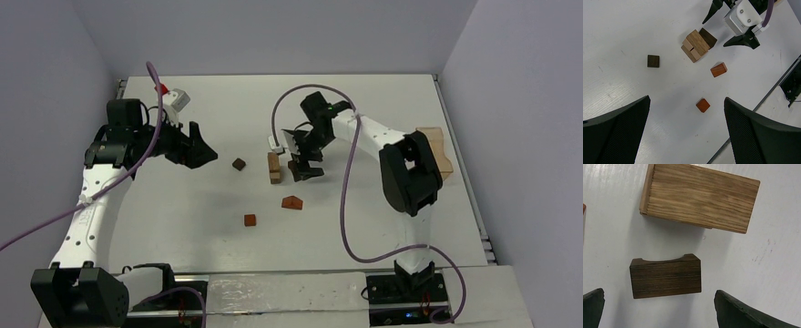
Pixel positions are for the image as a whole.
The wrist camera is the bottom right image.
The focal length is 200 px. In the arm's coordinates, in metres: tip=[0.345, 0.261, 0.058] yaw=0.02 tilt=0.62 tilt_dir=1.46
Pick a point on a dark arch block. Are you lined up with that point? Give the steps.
Dark arch block: at (665, 275)
Going straight down, the gripper lands at: (657, 286)
Error right in the image ≈ 0.007 m
Error up in the image ≈ 0.009 m
Image right, in the arm's axes = (cos(yaw), sin(yaw)) = (cos(0.02), sin(0.02)) = (1.000, 0.020)
Image up, in the arm's axes = (-sin(yaw), cos(yaw)) = (-0.020, 1.000)
Move = error right × image right + error up × image up = 0.007 × (1.000, 0.020) + 0.009 × (-0.020, 1.000) = (0.007, 0.009) m
New position = tip + move = (0.345, 0.261) + (0.007, 0.009) = (0.352, 0.270) m
Distance to move = √(0.007² + 0.009²) = 0.011 m
Lined up (within 0.02 m)? 0.011 < 0.02, so yes
